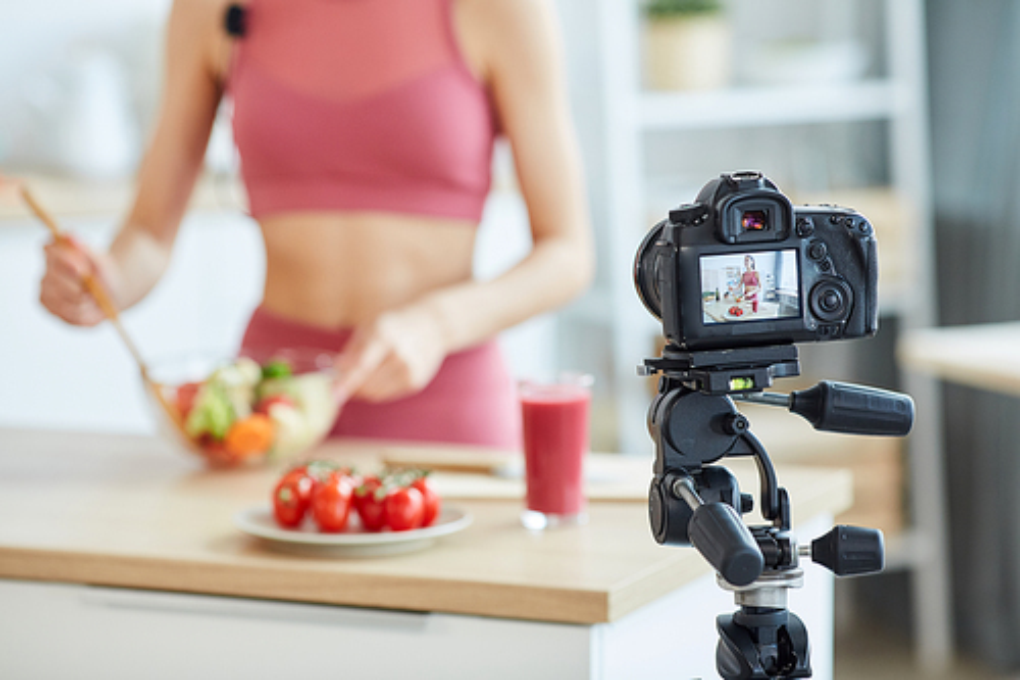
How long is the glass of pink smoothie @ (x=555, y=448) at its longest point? 0.13 m
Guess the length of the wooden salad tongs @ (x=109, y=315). 0.31 m
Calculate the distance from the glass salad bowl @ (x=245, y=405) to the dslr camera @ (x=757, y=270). 0.76 m
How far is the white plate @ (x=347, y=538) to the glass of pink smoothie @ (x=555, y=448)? 0.21 m
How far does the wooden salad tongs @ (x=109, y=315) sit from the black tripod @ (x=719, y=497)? 0.84 m
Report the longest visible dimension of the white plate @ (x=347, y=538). 0.19 m
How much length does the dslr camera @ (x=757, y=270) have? 0.17 m
